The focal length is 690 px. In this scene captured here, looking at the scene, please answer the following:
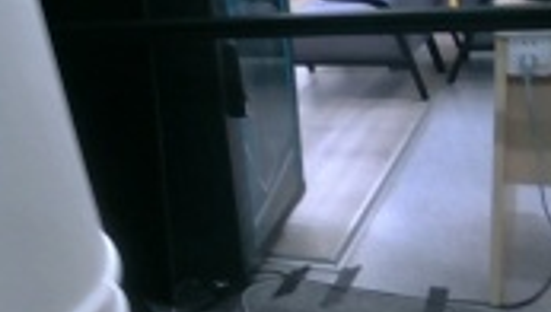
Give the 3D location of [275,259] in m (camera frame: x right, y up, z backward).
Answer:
(-0.004, -0.307, -2.050)

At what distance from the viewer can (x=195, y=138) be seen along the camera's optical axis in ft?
5.257

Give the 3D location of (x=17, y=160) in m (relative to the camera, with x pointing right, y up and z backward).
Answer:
(-0.056, -0.001, -0.147)

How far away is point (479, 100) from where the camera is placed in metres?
3.300

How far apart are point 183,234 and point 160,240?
8.1 centimetres

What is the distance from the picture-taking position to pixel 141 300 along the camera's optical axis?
65.29 inches

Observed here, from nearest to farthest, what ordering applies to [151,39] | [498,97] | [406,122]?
[151,39]
[498,97]
[406,122]

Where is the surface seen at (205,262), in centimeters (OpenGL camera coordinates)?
(-18.0, -27.1, -174.3)

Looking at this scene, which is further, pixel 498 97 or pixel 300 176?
pixel 300 176

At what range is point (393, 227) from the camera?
2.187m

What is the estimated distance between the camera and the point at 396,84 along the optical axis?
12.129ft

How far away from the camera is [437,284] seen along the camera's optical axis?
6.100 feet

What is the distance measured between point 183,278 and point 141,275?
133 mm

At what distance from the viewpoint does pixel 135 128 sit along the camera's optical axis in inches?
60.15

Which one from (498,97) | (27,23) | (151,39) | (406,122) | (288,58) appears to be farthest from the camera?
(406,122)

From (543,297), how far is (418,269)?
0.329m

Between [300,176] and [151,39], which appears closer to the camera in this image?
[151,39]

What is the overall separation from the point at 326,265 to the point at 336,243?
0.132 metres

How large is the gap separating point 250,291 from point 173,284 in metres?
0.268

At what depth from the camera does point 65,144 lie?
162 mm

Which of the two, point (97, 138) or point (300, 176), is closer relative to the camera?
point (97, 138)

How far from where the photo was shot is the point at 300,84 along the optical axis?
3.860 m

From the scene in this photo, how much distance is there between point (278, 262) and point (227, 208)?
40.2 cm
